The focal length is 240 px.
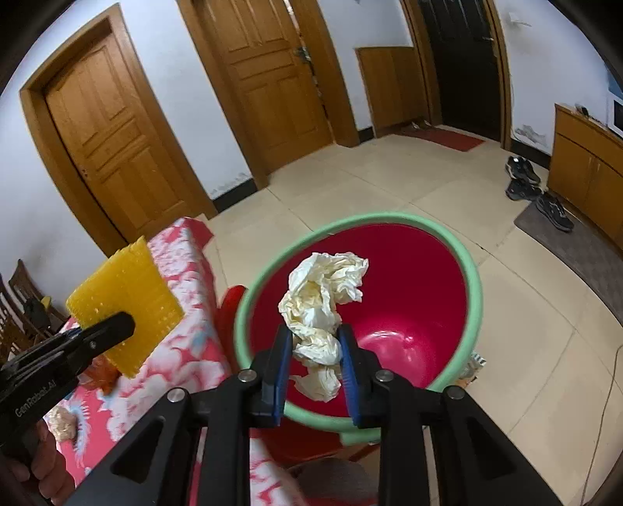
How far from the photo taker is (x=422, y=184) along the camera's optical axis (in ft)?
4.002

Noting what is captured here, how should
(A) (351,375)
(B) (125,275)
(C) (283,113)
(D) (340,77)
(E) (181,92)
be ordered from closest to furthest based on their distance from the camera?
1. (A) (351,375)
2. (B) (125,275)
3. (E) (181,92)
4. (D) (340,77)
5. (C) (283,113)

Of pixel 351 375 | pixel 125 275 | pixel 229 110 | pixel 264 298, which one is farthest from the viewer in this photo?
pixel 229 110

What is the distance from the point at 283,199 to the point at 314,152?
31.93 inches

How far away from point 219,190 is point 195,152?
1.132 feet

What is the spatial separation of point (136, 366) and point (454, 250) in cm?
28.0

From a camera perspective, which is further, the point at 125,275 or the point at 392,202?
the point at 392,202

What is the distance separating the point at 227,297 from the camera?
342mm

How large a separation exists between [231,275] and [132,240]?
1.296 meters

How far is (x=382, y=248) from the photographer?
0.303m

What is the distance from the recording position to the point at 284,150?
1857 mm

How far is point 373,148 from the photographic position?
1.741 metres

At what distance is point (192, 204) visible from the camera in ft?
5.582

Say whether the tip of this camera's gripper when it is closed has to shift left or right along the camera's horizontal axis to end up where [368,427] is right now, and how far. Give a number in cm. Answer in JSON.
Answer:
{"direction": "right", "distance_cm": 1.8}

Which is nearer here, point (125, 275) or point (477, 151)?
point (125, 275)

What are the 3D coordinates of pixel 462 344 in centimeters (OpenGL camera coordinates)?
(11.1, -5.4, -14.6)

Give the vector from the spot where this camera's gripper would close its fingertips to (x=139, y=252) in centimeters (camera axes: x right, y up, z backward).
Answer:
(-12.9, 5.0, -1.4)

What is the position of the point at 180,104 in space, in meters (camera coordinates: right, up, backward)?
(-0.846, 1.068, -1.086)

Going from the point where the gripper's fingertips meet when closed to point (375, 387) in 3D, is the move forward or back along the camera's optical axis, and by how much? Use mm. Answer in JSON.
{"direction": "back", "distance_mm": 56}

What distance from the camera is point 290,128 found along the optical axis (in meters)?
1.776

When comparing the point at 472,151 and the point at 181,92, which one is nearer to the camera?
the point at 181,92

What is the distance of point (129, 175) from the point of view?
133.9 centimetres

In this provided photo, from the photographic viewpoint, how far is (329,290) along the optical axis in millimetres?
114

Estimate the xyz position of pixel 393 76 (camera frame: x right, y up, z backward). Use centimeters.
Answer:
(71.9, 172.4, -150.4)

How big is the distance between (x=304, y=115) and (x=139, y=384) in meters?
2.163

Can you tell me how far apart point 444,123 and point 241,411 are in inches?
109.73

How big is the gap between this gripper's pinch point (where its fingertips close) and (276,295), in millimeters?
176
